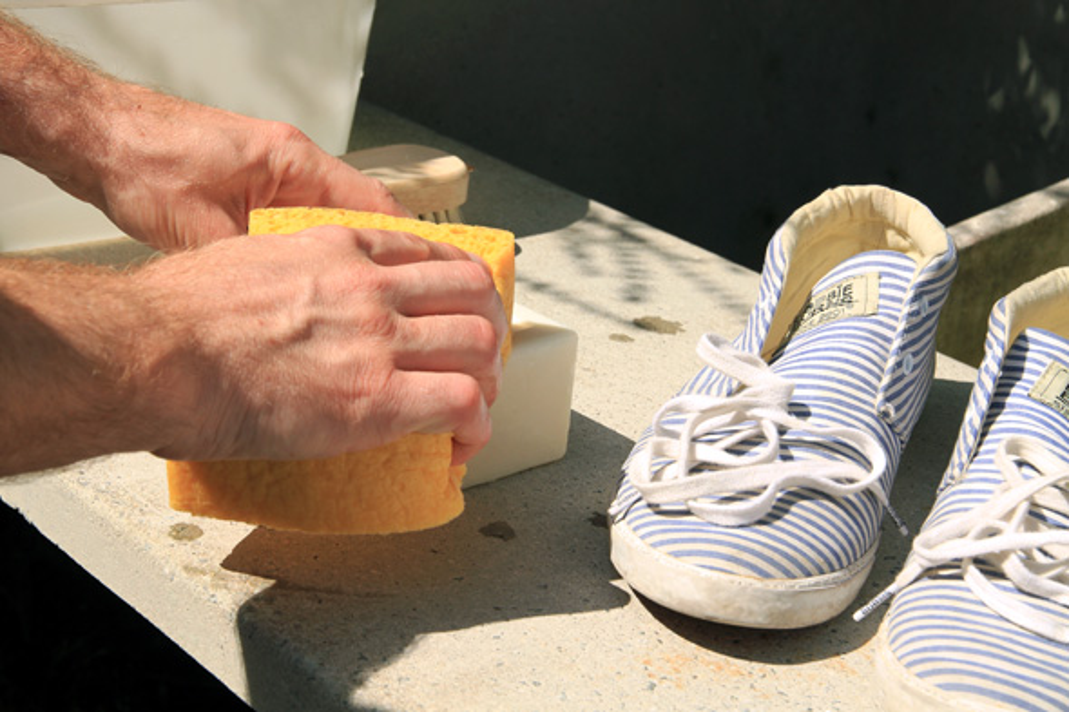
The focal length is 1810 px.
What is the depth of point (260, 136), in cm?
82.2
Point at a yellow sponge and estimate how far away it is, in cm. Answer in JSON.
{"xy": [345, 477], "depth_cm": 72.8}
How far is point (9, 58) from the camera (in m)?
0.85
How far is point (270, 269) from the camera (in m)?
0.70
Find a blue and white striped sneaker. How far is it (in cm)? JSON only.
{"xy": [790, 423], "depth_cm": 76.3}
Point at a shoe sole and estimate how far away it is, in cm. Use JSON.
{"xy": [736, 587], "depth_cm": 70.8}
